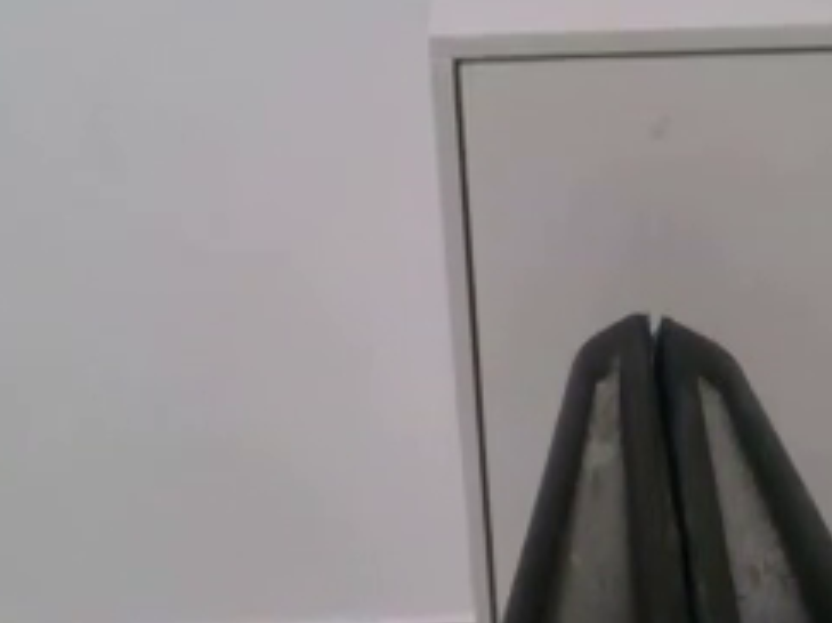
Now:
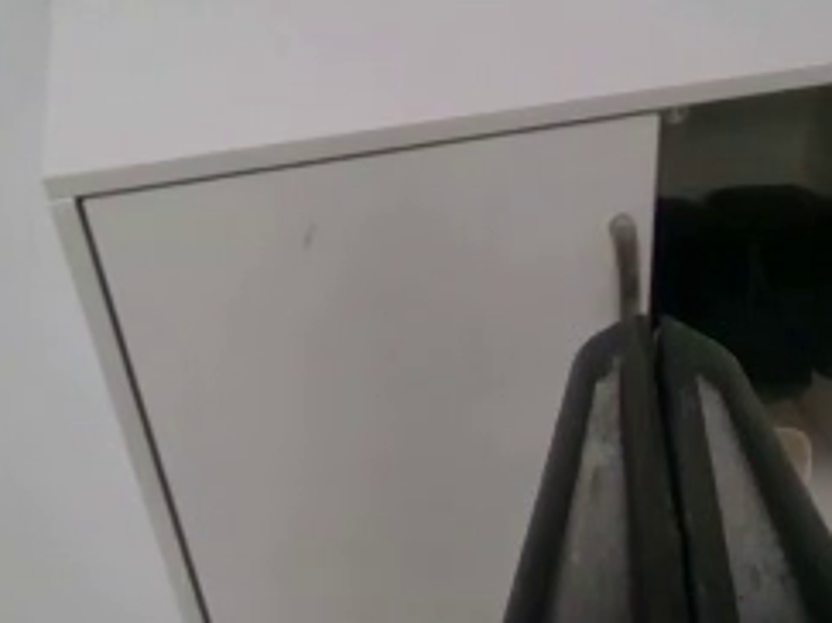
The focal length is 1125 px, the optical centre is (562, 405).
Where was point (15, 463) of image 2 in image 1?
[322, 345]
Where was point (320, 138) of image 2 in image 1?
[692, 30]
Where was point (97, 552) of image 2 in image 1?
[377, 444]
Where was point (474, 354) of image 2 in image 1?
[796, 277]
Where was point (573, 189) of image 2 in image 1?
out of view
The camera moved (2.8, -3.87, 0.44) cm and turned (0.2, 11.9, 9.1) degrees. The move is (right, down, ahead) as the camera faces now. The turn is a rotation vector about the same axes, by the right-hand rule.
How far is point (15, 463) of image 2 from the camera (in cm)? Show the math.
Match in image 1: (322, 345)
Lens distortion: small
Without the rotation = (322, 345) rotated by (-0.2, -11.9, -9.1) degrees = (57, 406)
Disparity in y = 406 - 463 = -57 px
Pixels from centre = 406 - 405 = 1 px
Depth = (focal length * move down - pixels from centre * move ahead) / disparity = (1125 * (-3.87) - 1 * 0.44) / (-57) = (-4353.75 - 0.44) / (-57) = -4354.19 / (-57) = 76.4 cm
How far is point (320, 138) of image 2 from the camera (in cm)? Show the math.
Match in image 1: (692, 30)
Lens distortion: small
Without the rotation = (692, 30) rotated by (-0.2, -11.9, -9.1) degrees = (398, 36)
Disparity in y = 36 - 138 = -102 px
Pixels from centre = 36 - 405 = -369 px
Depth = (focal length * move down - pixels from centre * move ahead) / disparity = (1125 * (-3.87) - (-369) * 0.44) / (-102) = (-4353.75 - (-162.36)) / (-102) = -4191.39 / (-102) = 41.1 cm
